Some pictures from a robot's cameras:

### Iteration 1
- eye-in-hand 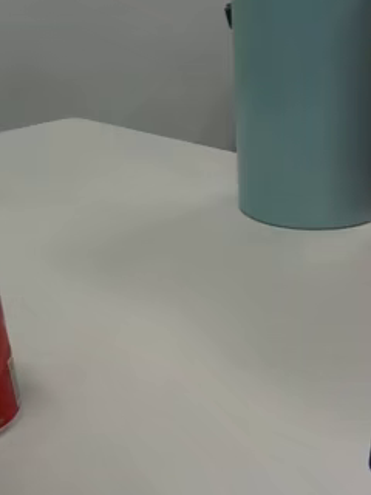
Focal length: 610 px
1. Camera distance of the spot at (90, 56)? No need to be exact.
1720 mm
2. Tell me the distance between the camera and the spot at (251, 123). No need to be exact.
576 mm
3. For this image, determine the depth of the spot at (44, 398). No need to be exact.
359 mm

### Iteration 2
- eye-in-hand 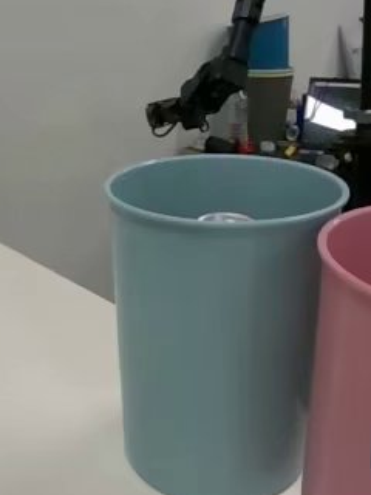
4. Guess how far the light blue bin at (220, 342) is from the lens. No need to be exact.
377 mm
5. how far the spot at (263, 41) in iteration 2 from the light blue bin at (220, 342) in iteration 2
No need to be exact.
1731 mm
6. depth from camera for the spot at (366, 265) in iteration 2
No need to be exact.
379 mm
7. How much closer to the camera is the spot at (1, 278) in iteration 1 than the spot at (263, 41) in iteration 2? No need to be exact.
1427 mm
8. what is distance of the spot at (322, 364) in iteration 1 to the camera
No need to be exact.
380 mm
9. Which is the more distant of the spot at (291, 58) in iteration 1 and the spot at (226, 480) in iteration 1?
The spot at (291, 58) in iteration 1
